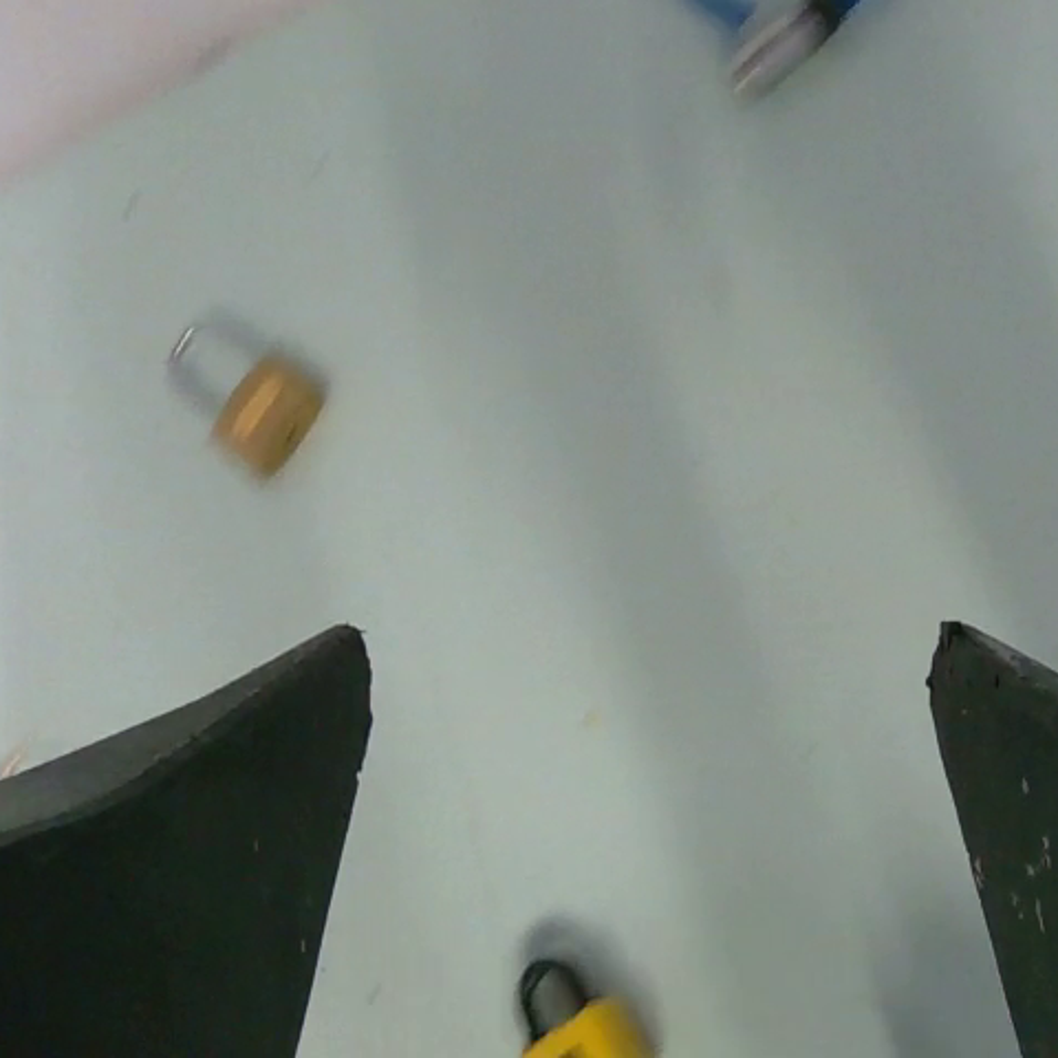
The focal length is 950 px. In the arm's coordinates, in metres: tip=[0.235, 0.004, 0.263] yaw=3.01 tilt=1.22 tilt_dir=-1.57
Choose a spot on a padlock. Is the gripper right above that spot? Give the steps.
Padlock: at (565, 1012)
Spot straight below the gripper: (871, 758)
Gap right in the picture ≈ -0.124 m
Gap up in the picture ≈ -0.097 m
Picture right, in the arm's axes = (cos(yaw), sin(yaw)) = (cos(3.01), sin(3.01)) = (-0.991, 0.131)
Picture up, in the arm's axes = (-sin(yaw), cos(yaw)) = (-0.131, -0.991)
Move = gap right * picture right + gap up * picture up = -0.124 * (-0.991, 0.131) + (-0.097) * (-0.131, -0.991) = (0.136, 0.080) m
New position = tip + move = (0.235, 0.004) + (0.136, 0.080) = (0.371, 0.084) m
Length of the move = sqrt(0.136^2 + 0.080^2) = 0.158 m
Lined up (within 0.02 m)? 0.158 >= 0.02, so no
